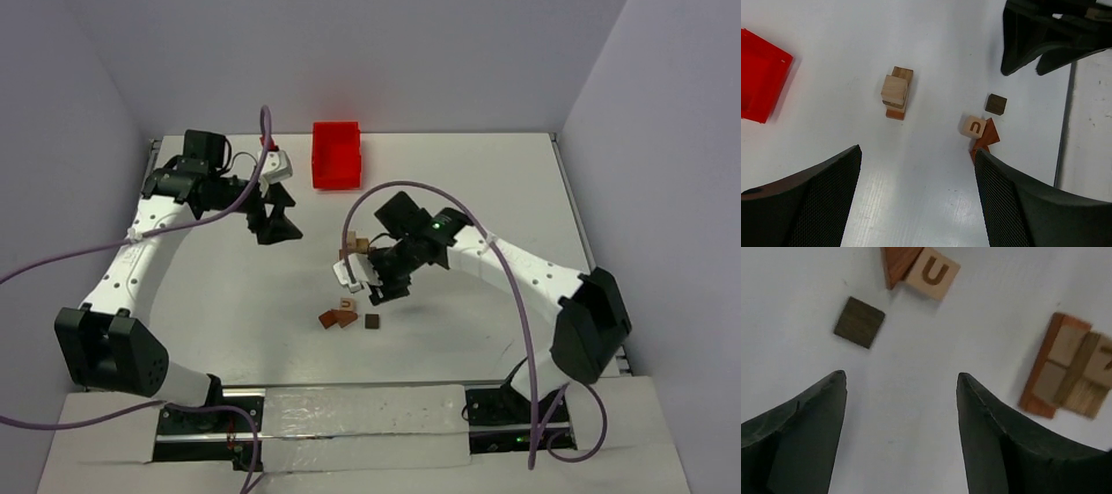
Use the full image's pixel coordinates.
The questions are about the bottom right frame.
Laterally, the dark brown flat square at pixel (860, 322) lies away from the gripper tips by 3.4 cm left.
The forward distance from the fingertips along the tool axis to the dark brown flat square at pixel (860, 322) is 9.0 cm.
